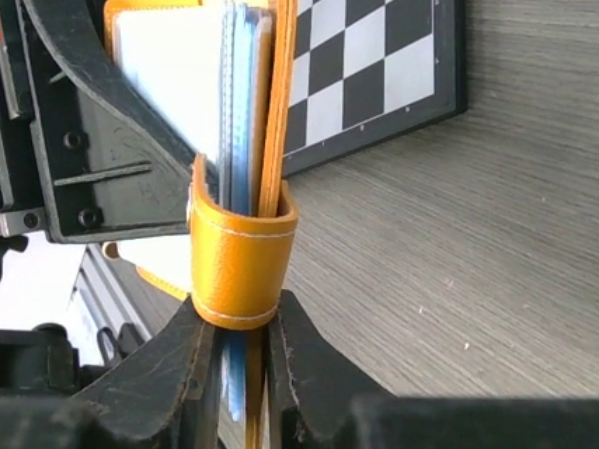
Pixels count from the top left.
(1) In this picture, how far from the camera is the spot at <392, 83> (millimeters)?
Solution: 349 millimeters
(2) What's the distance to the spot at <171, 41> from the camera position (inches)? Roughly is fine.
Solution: 8 inches
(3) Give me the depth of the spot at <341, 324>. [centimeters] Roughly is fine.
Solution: 37 centimeters
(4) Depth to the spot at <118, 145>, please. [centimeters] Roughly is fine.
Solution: 21 centimeters
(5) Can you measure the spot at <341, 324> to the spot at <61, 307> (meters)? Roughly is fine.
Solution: 0.57 meters
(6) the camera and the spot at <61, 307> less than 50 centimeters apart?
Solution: no
